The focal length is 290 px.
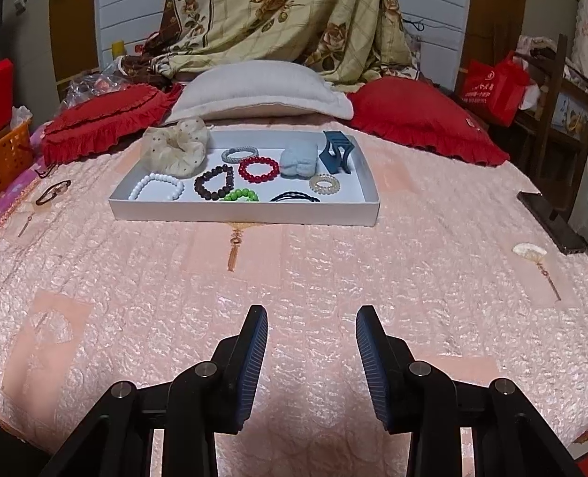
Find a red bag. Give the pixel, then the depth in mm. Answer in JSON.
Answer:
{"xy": [494, 88], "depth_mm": 859}

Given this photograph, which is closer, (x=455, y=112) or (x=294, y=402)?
(x=294, y=402)

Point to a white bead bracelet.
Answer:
(157, 185)

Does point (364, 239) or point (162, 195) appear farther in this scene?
point (162, 195)

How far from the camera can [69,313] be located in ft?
0.723

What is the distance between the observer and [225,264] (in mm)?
281

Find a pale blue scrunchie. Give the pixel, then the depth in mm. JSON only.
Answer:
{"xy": [301, 160], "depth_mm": 386}

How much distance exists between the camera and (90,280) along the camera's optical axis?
25.4 centimetres

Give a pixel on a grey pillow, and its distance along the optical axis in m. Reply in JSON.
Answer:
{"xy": [256, 93], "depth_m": 0.535}

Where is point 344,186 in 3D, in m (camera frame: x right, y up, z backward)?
(0.071, 0.073, -0.396)

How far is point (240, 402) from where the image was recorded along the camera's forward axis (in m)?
0.068

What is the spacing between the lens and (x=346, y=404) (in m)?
0.181

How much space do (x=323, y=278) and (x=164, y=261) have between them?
165 mm

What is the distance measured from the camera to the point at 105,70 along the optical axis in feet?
2.809

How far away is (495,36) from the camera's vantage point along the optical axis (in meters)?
0.864

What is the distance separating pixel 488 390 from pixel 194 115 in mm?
622

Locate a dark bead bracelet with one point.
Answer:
[213,182]

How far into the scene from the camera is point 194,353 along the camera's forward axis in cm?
20.8

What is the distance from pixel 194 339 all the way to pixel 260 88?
0.503 metres

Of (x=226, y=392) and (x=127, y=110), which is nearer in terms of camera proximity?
(x=226, y=392)

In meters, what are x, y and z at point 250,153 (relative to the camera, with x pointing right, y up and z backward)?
(-0.072, 0.141, -0.464)

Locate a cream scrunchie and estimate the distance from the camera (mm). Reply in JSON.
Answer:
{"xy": [177, 147], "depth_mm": 421}

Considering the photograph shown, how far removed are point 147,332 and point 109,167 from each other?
1.184 ft
